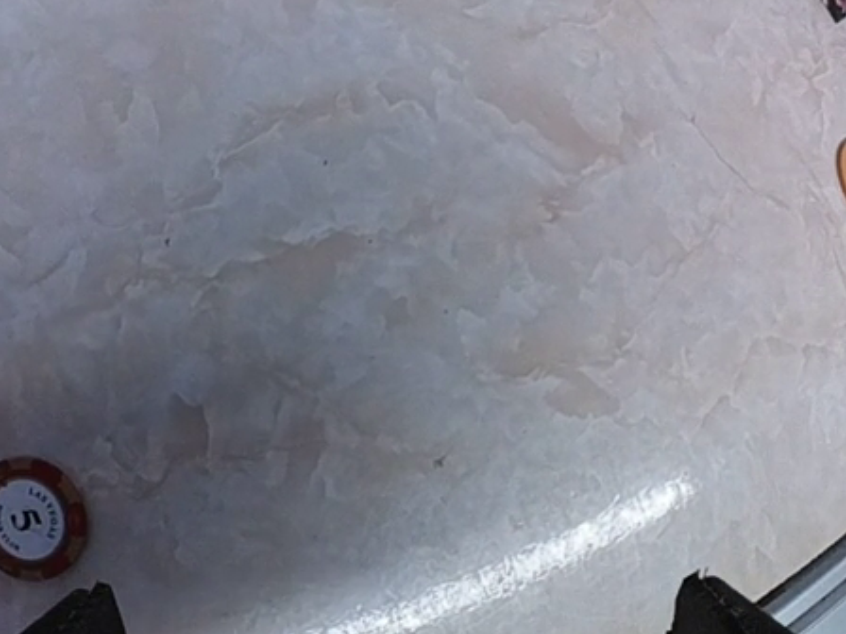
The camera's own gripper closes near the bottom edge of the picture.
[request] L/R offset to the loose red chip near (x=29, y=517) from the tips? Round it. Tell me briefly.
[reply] Something like 0.11 metres left.
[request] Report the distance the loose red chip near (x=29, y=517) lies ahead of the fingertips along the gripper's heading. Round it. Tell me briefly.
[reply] 0.07 metres or so.
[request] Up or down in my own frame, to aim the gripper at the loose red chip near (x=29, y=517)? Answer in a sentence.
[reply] Shift down.
